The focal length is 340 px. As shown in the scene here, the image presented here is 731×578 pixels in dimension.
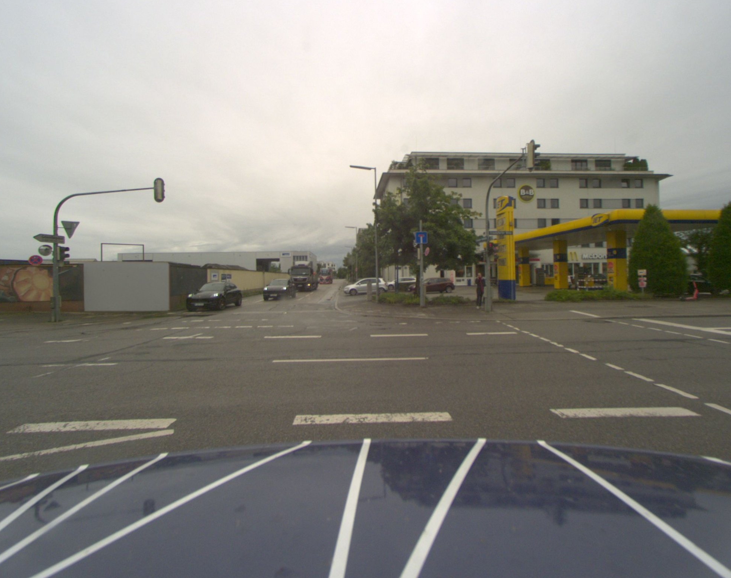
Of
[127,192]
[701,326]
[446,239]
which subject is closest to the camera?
[701,326]

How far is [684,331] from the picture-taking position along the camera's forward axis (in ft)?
34.3

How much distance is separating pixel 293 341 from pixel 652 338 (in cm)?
1005

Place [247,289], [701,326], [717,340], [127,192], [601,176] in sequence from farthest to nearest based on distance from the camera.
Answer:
[601,176] → [247,289] → [127,192] → [701,326] → [717,340]

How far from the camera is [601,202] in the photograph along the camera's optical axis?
151 ft

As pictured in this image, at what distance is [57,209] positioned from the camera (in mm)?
14230

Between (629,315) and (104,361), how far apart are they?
58.8 feet

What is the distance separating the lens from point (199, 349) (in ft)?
28.8

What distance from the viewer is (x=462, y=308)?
56.6ft

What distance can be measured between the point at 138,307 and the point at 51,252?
4.58 meters

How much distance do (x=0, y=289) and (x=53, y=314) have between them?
2736mm

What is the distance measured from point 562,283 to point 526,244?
5.59 meters

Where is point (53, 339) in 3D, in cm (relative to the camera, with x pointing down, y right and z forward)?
(159, -1004, 1115)

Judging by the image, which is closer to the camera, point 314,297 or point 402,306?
point 402,306

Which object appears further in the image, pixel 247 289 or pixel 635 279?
pixel 247 289

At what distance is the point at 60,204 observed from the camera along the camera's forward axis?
1420 cm

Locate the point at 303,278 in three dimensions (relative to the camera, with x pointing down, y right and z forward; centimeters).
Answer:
(-135, -730, 4023)

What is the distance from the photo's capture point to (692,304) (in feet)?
56.0

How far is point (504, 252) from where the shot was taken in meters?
18.8

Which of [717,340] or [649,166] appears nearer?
[717,340]

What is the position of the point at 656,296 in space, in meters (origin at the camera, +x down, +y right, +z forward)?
(0.38, 16.91, 19.58)

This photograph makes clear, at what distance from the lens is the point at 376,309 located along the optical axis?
1712 cm

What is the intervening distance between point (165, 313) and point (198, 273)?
5.41m
